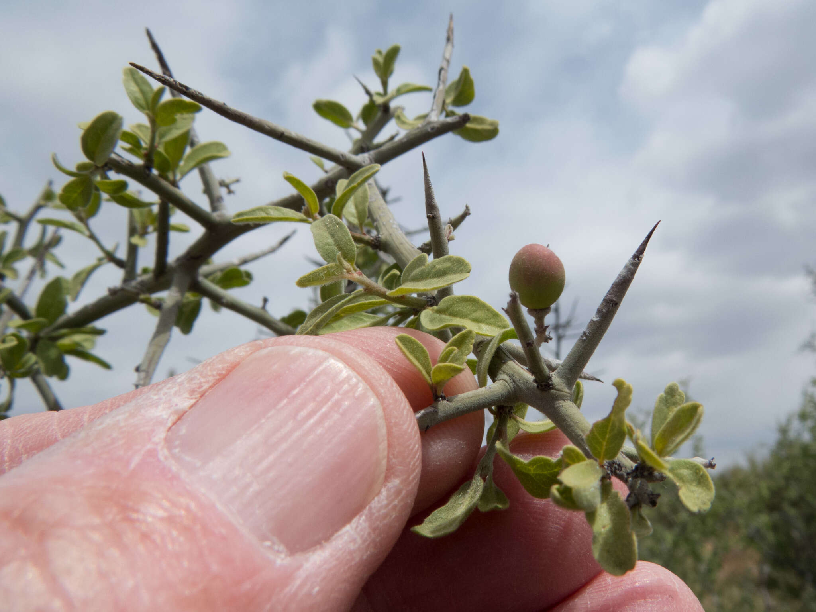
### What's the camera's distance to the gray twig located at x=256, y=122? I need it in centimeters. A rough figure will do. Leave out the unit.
7

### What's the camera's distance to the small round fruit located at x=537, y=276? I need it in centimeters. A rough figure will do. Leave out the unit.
6

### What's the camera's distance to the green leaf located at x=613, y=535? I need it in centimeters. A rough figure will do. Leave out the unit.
5

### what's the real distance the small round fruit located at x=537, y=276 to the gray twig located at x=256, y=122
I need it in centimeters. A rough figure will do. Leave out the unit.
3

